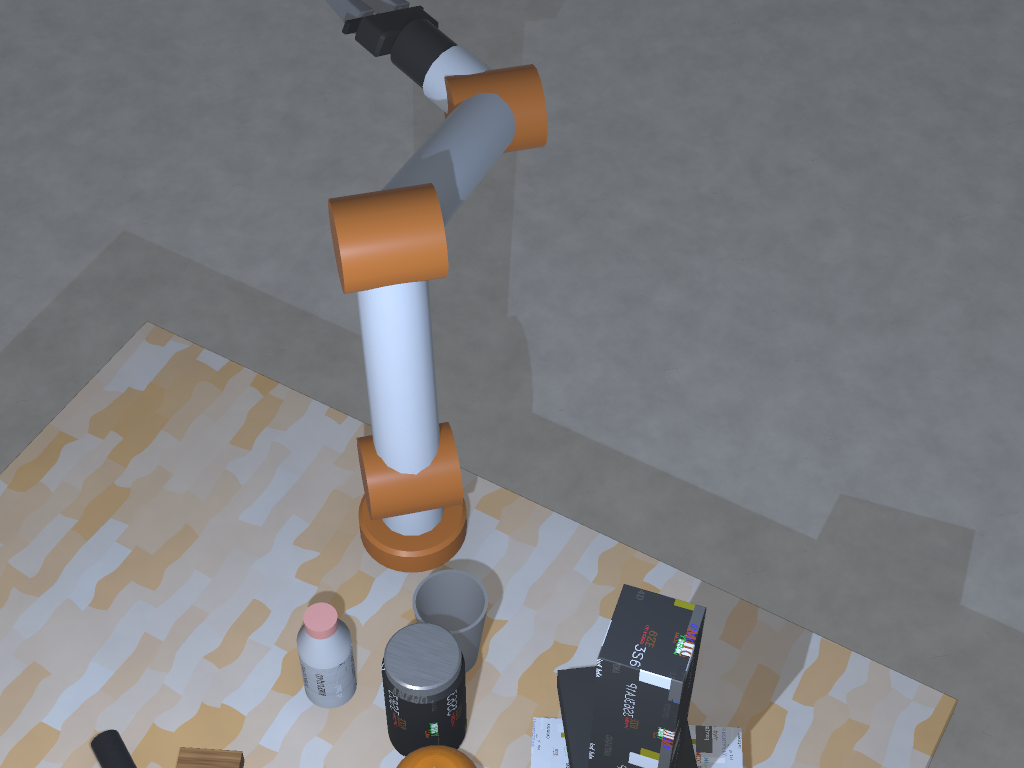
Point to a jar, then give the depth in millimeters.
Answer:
(424,688), 1431 millimeters

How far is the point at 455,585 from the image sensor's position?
1.566 metres

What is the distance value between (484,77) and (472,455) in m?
0.998

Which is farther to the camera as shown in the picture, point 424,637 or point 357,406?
point 357,406

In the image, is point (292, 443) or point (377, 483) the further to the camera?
point (292, 443)

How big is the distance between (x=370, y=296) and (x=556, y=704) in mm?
426

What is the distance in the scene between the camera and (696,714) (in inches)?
61.61

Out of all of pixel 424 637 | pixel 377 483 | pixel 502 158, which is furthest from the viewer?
pixel 502 158

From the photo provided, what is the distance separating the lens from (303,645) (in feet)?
4.936

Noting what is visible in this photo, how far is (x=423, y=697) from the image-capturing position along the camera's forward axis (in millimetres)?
1442

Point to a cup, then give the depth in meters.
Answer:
(454, 608), 1.590 meters

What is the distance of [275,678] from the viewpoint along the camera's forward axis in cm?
158.7

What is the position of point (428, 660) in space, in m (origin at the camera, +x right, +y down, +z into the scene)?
(-0.071, 0.236, 1.447)

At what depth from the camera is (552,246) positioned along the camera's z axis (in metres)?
2.828

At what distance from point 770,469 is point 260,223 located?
962 millimetres

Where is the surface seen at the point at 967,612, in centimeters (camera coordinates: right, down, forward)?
(63.9, 32.1, 237.4)

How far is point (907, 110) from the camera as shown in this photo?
10.014ft

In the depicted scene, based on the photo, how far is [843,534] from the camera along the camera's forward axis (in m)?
2.458

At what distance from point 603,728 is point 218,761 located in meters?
0.373
